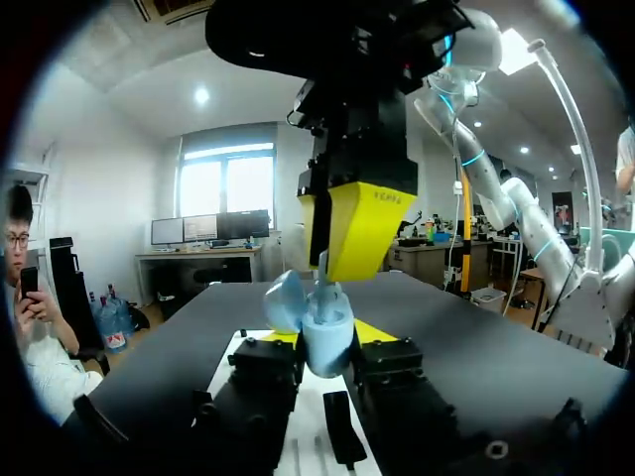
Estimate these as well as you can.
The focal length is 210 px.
From the viewpoint of this shot, is the light blue earbud case at pixel <325, 333> under 0.1 feet away?
No.
In this picture, how far from the camera is the spot at <493, 151>? No need to be exact.
10 feet.
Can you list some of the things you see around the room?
Monitors, a desk, a window, water jugs, a white robot arm, a person
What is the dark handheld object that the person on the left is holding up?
A phone
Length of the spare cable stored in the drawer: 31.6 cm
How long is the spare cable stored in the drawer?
The spare cable stored in the drawer is 31.6 cm long.
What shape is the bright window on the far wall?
The window is rectangular.
